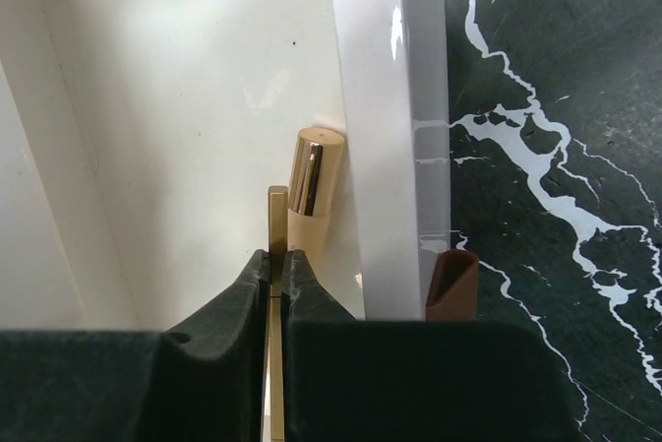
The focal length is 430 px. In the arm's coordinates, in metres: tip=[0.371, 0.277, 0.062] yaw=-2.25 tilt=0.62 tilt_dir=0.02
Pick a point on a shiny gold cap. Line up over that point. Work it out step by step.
Shiny gold cap: pixel (319, 152)
Spot straight below the gripper: (278, 260)
Error right in the image ≈ 0.008 m
Error up in the image ≈ 0.035 m
Image right, in the arm's axes = (cos(yaw), sin(yaw)) = (cos(-2.25), sin(-2.25)) = (-0.628, -0.778)
Image up, in the arm's axes = (-sin(yaw), cos(yaw)) = (0.778, -0.628)
Move = error right × image right + error up × image up = 0.008 × (-0.628, -0.778) + 0.035 × (0.778, -0.628) = (0.022, -0.028) m
New position = tip + move = (0.371, 0.277) + (0.022, -0.028) = (0.393, 0.249) m
Length of the move = √(0.022² + (-0.028)²) = 0.036 m
Lined up before moving (within 0.02 m)? 0.036 ≥ 0.02, so no
